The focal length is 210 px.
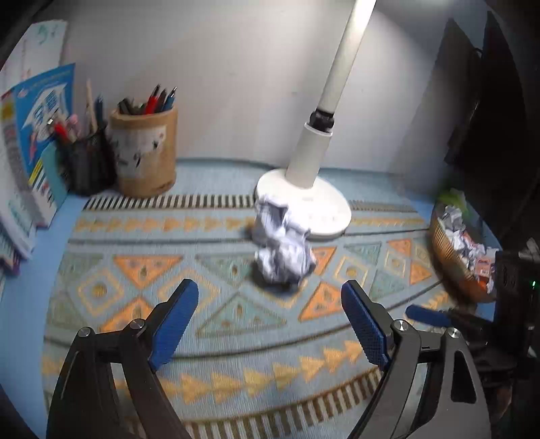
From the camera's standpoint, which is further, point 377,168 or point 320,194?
point 377,168

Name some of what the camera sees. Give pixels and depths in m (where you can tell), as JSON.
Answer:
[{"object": "basket", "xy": [449, 253]}, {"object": "patterned mat", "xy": [189, 341], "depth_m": 0.154}, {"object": "crumpled paper", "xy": [282, 248], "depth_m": 0.196}]

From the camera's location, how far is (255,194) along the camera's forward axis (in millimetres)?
309

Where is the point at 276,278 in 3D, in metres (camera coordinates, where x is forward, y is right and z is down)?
(0.196, 0.009, 0.051)

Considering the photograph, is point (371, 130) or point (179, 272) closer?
point (179, 272)

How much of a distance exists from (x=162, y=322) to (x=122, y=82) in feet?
1.11

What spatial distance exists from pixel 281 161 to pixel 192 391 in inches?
14.83

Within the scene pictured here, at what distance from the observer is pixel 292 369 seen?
0.509ft

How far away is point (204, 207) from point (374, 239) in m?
0.28

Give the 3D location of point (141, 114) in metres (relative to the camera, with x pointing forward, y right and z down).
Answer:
(0.194, -0.156, -0.137)

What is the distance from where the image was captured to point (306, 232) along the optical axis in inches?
8.61

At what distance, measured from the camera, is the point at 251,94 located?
27.9 centimetres

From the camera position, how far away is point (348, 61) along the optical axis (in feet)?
0.65

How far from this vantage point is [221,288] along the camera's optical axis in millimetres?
201

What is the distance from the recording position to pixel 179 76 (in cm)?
22.8

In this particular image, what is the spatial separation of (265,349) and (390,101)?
0.48 metres

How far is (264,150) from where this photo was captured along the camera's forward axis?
1.173 ft

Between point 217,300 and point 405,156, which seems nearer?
point 217,300
